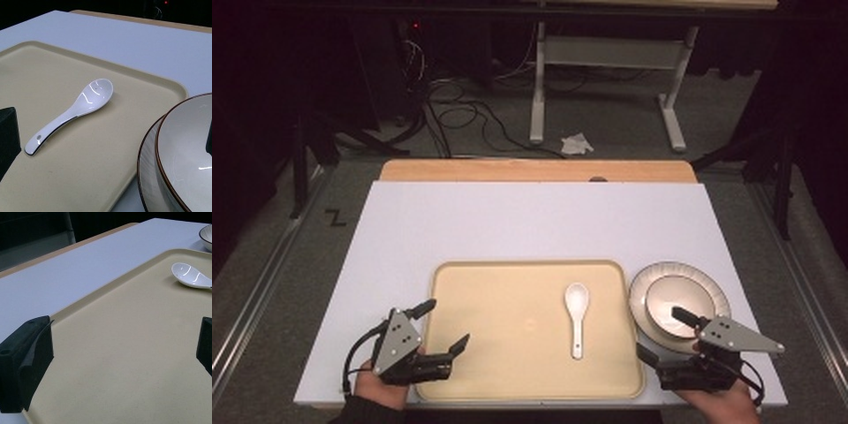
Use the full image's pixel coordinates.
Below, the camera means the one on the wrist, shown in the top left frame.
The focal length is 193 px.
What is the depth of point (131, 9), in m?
1.44
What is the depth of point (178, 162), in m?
0.13
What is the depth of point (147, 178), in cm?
12.9
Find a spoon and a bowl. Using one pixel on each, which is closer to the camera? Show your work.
Spoon: at (73, 110), depth ~ 25.0 cm
Bowl: at (191, 149), depth ~ 13.8 cm
Comparison: 13.8 < 25.0
Answer: bowl
